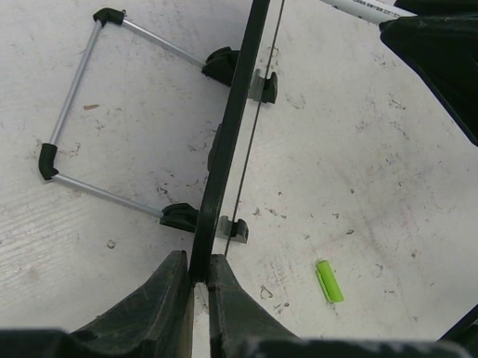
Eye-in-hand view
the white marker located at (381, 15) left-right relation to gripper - Right.
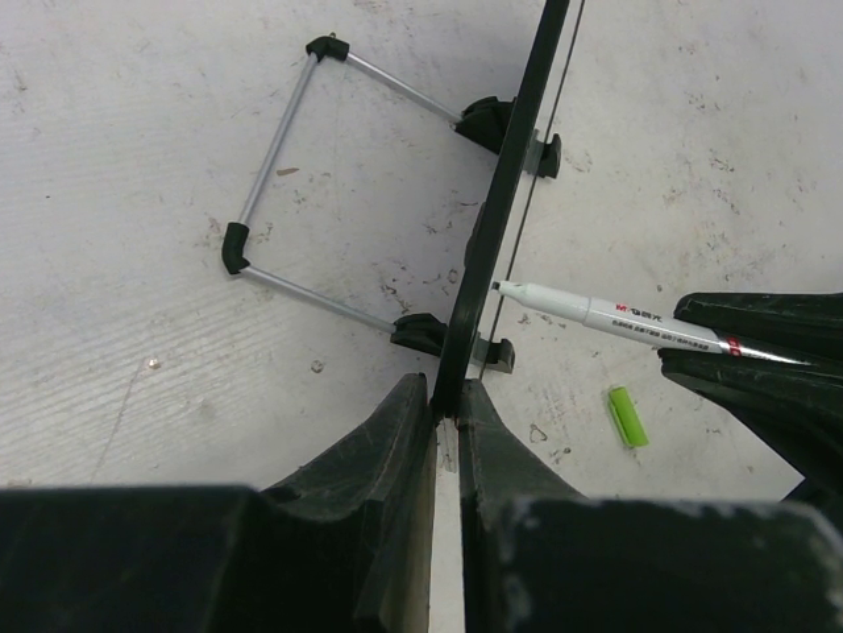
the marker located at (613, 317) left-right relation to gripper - Right.
